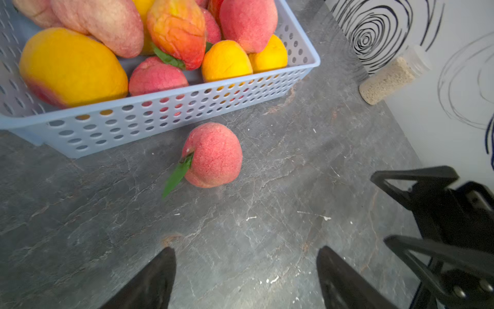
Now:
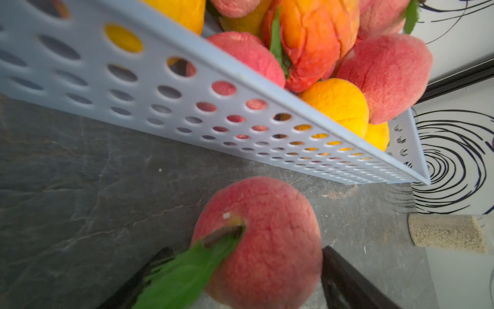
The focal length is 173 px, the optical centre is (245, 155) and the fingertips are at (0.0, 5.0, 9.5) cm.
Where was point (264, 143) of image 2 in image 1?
[190, 109]
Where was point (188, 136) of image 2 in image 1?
[154, 130]
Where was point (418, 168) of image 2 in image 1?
[311, 58]
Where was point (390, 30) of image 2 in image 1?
out of view
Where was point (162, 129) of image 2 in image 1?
[140, 134]
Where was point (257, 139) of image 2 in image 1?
[185, 110]
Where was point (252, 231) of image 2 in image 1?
[196, 148]
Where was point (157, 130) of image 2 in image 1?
[138, 136]
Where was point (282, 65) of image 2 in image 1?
[177, 61]
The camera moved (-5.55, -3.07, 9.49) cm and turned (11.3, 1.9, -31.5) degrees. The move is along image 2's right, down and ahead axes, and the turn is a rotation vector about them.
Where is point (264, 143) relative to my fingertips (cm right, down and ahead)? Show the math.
Same point in image 1: (190, 109)
Lens distortion: small
Corrected for the turn = (190, 109) rotated by (-11.3, -1.9, 31.5) degrees = (209, 120)
Shift in x = 209 − 264 = -55 px
Pixels from centre = 209 − 245 = -36 px
Depth = (focal length × move right − pixels from centre × move ahead) / shift = (173 × (-5.55) − (-36) × 9.49) / (-55) = (-960.15 − (-341.64)) / (-55) = -618.51 / (-55) = 11.2 cm
Right of the camera = (x − centre x) × depth / focal length = (264 − 245) × 11.2 / 173 = 1.2 cm
Down from the camera = (y − centre y) × depth / focal length = (143 − 155) × 11.2 / 173 = -0.8 cm
Offset = (right, down, depth) − fingertips = (1.2, -0.8, 11.2) − (0.0, 5.0, 9.5) = (1.2, -5.8, 1.7) cm
Between the fingers? no
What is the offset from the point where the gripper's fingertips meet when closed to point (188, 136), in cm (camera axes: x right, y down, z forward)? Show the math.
Same point in image 1: (154, 130)
Lens distortion: small
Corrected for the turn = (154, 130) rotated by (-11.3, -1.9, 31.5) degrees = (167, 118)
Shift in x = 167 − 188 = -21 px
Pixels from centre = 167 − 245 = -78 px
Depth = (focal length × move right − pixels from centre × move ahead) / shift = (173 × (-5.55) − (-78) × 9.49) / (-21) = (-960.15 − (-740.22)) / (-21) = -219.93 / (-21) = 10.5 cm
Right of the camera = (x − centre x) × depth / focal length = (188 − 245) × 10.5 / 173 = -3.5 cm
Down from the camera = (y − centre y) × depth / focal length = (136 − 155) × 10.5 / 173 = -1.2 cm
Offset = (right, down, depth) − fingertips = (-3.5, -1.2, 10.5) − (0.0, 5.0, 9.5) = (-3.5, -6.2, 1.0) cm
Between the fingers? no
